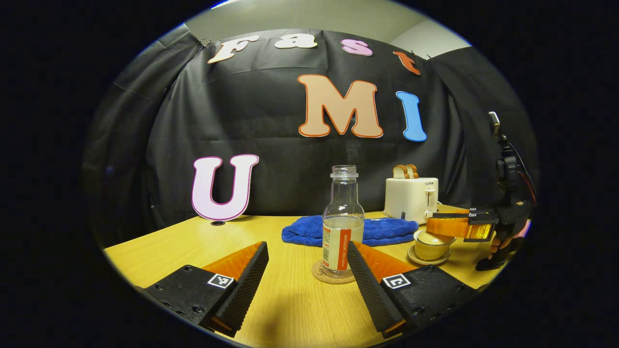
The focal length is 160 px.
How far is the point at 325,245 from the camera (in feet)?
0.614

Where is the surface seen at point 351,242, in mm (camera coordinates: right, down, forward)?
(43, 75, 141)

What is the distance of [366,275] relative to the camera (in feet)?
0.265

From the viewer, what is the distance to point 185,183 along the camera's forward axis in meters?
0.550

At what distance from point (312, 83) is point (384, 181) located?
55.1cm

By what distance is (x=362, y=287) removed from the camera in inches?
3.16

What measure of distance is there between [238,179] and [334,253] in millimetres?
470

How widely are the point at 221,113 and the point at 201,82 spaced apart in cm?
33.5

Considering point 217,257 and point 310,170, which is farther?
point 310,170

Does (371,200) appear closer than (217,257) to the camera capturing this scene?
No

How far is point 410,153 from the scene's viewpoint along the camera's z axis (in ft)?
1.894

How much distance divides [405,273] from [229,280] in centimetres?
10.6

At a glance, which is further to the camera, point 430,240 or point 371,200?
point 371,200

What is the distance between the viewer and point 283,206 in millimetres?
589

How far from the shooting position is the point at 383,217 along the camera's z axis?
517 mm

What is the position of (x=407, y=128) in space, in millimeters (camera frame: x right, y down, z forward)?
(447, -252, 568)

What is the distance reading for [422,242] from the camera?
18.0 cm

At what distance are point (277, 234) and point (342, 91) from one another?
2.133 feet

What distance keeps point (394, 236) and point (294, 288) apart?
0.798 ft

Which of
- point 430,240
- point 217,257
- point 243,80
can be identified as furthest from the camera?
point 243,80

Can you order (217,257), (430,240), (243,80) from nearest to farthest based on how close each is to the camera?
(430,240)
(217,257)
(243,80)

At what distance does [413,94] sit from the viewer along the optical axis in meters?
0.549

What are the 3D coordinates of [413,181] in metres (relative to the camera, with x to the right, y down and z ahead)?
(0.293, 0.011, 0.364)
